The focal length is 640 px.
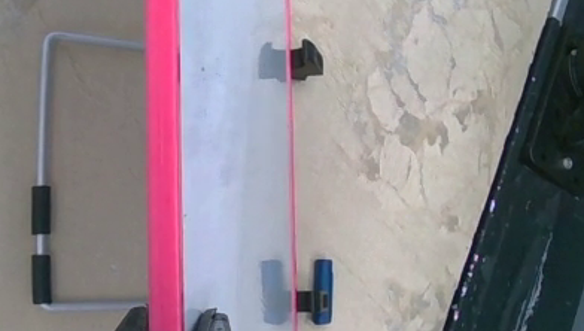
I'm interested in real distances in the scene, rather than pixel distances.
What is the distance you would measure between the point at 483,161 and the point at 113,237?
29.2 cm

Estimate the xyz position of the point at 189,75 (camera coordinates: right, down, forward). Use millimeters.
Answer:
(-21, -18, 132)

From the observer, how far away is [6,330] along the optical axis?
12.41 inches

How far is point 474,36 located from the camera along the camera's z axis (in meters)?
0.519

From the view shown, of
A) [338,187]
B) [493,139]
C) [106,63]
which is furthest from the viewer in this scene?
[493,139]

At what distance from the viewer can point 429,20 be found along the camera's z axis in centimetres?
49.8

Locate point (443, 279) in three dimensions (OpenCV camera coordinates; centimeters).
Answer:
(10.7, 8.3, 47.1)

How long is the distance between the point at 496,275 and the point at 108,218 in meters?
0.297

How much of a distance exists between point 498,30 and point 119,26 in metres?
0.308

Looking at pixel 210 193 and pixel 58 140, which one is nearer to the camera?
pixel 210 193

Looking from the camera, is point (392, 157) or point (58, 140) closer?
point (58, 140)

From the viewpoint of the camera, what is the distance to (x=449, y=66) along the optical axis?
502 mm

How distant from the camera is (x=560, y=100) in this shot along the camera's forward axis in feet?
1.782

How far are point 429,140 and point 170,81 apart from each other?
380mm

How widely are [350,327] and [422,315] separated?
61 mm

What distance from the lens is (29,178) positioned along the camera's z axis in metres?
0.333

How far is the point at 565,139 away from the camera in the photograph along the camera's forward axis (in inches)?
21.27

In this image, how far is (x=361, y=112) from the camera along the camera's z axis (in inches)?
17.87

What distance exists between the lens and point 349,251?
43.3cm

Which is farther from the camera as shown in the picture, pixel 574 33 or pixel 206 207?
pixel 574 33

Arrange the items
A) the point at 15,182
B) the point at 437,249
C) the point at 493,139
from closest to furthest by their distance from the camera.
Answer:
the point at 15,182, the point at 437,249, the point at 493,139

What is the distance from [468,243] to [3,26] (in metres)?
0.350

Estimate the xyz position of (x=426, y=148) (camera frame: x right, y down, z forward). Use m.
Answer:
(0.096, -0.011, 0.480)
